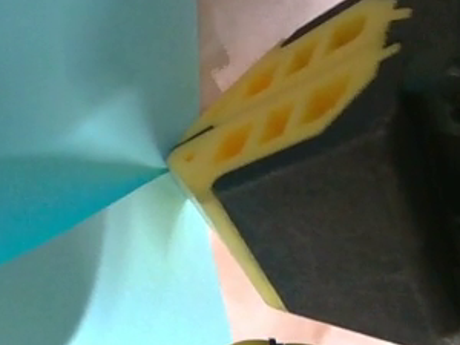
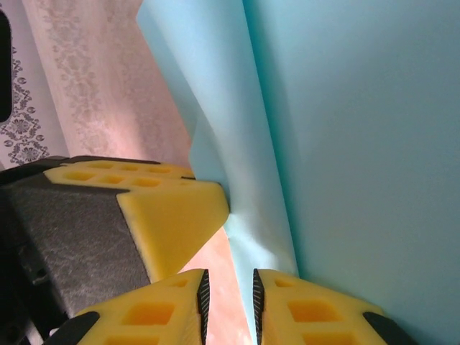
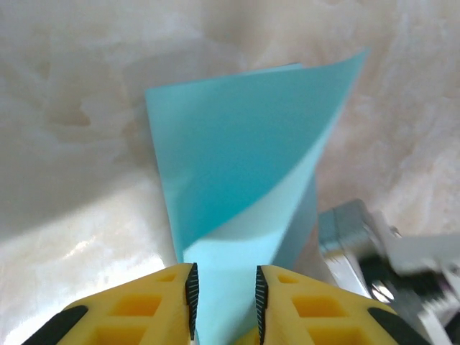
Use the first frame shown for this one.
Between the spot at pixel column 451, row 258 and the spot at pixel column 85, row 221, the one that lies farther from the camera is the spot at pixel column 85, row 221.
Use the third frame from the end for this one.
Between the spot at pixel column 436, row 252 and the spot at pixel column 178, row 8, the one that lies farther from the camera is the spot at pixel column 178, row 8.
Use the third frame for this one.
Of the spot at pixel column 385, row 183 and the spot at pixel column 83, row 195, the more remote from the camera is the spot at pixel column 385, row 183.
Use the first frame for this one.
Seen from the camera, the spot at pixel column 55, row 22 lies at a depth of 11.8 cm.
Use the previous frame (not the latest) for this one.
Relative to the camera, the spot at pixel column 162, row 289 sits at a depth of 7.5 cm.
